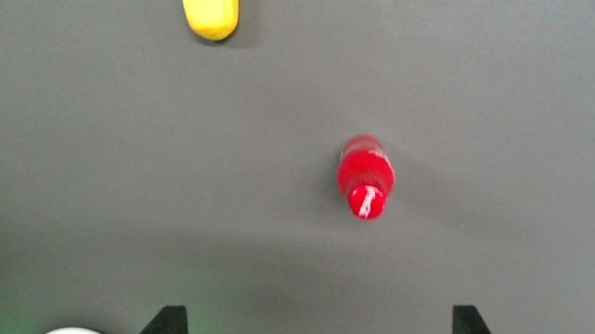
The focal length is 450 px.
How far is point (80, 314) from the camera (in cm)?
54.6
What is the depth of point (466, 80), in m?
0.490
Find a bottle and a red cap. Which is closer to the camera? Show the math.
Bottle: at (365, 168), depth: about 36.2 cm
Red cap: at (367, 200), depth: about 32.3 cm
Depths: 32.3 < 36.2
Answer: red cap
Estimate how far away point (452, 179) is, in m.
0.510
